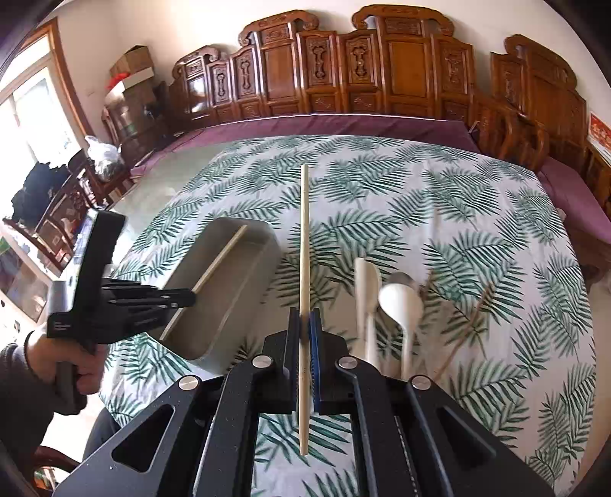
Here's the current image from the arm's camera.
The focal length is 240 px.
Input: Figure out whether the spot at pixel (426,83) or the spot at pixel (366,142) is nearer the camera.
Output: spot at pixel (366,142)
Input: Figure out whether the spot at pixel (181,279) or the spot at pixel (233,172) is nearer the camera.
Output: spot at pixel (181,279)
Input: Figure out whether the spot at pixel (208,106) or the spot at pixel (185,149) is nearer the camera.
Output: spot at pixel (185,149)
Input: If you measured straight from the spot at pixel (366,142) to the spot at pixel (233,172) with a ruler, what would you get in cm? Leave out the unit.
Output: 35.6
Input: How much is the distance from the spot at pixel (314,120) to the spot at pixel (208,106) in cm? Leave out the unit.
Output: 91.2
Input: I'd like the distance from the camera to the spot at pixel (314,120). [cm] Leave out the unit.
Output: 101.5
